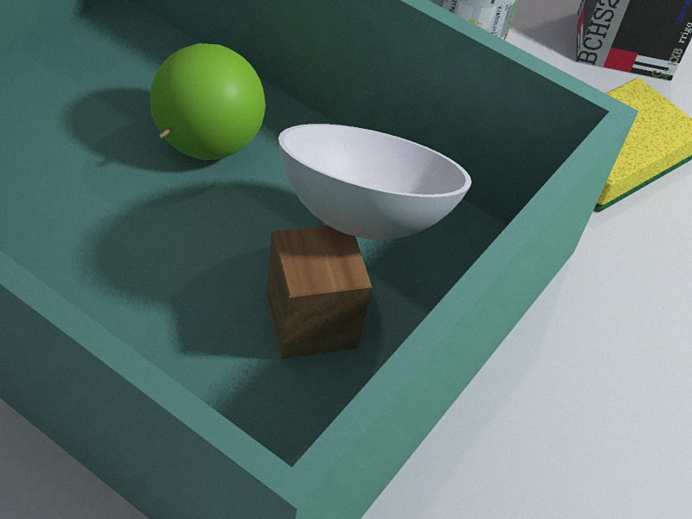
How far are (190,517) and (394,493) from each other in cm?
11.3

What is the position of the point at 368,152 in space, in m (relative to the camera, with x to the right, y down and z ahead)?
(0.013, -0.062, 0.571)

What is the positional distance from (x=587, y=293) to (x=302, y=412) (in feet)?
0.654

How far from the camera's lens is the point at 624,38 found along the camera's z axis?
0.725m

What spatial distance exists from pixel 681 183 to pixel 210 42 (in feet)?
1.132

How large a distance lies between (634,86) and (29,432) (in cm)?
46.3

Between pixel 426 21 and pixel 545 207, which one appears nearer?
pixel 545 207

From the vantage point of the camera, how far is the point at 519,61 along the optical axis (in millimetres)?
546

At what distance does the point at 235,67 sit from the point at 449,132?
0.138 meters

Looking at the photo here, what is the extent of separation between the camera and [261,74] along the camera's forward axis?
68.7cm

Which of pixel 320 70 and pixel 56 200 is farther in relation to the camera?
pixel 320 70

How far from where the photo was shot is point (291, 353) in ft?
1.766

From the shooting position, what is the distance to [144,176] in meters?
0.617

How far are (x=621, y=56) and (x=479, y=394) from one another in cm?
32.7

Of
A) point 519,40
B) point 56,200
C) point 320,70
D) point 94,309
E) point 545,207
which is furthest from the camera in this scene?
point 519,40

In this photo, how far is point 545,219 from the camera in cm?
47.0

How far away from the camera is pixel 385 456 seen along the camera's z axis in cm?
45.3

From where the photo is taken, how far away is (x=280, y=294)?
519mm

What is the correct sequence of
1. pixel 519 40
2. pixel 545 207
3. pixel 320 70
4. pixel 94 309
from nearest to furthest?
1. pixel 545 207
2. pixel 94 309
3. pixel 320 70
4. pixel 519 40

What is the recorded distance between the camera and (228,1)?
2.171ft

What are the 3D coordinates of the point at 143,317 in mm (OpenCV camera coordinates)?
(-114, 32, 549)

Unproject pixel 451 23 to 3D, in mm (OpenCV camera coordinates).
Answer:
(61, -135, 561)

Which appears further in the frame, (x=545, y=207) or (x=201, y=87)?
(x=201, y=87)
